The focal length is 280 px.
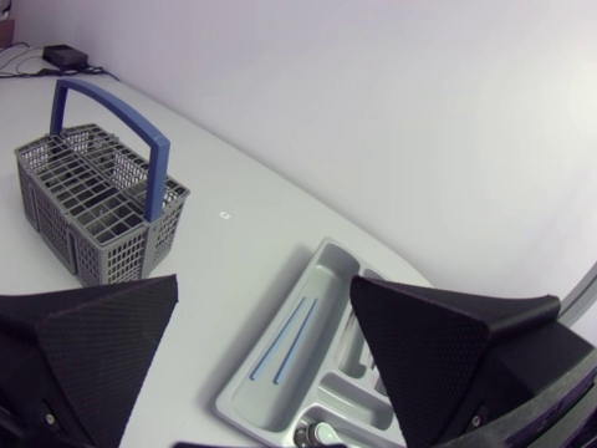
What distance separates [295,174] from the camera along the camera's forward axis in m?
0.74

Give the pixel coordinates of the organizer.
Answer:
(253, 372)

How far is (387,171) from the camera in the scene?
0.66 meters

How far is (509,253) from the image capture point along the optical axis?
2.091 ft

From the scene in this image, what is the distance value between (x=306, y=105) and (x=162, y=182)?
1.623ft

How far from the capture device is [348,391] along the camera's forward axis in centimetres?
32.5

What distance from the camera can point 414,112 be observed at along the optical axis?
57.6 centimetres

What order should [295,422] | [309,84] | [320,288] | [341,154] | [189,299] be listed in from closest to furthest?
[295,422], [189,299], [320,288], [309,84], [341,154]

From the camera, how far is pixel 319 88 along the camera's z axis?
619mm

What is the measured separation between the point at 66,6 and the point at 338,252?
1.52 metres

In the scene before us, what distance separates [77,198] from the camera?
233 millimetres

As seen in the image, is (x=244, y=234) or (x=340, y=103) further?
(x=340, y=103)

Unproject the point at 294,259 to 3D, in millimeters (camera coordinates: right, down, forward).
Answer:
(-8, 66, 522)

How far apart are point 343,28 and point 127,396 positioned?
0.70m

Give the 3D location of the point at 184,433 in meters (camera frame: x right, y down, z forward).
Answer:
(-0.111, 0.225, 0.220)

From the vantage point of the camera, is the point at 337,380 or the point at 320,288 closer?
the point at 337,380

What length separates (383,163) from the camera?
0.66m

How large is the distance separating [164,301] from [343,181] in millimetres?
658
